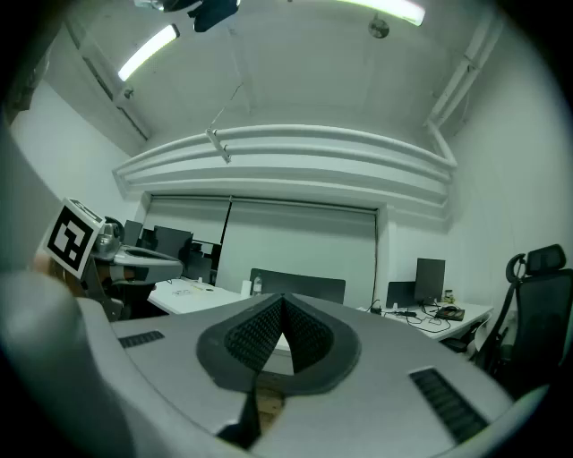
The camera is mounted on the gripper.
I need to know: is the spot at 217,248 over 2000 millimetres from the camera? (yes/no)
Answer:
No.
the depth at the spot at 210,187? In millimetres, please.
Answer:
1463 millimetres.
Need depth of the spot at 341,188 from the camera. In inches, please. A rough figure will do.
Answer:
51 inches.
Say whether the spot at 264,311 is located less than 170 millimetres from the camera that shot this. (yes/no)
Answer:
Yes.
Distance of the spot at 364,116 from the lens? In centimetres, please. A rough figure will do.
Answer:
141 centimetres.
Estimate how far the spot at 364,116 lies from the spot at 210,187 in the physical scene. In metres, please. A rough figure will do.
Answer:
2.26 metres.
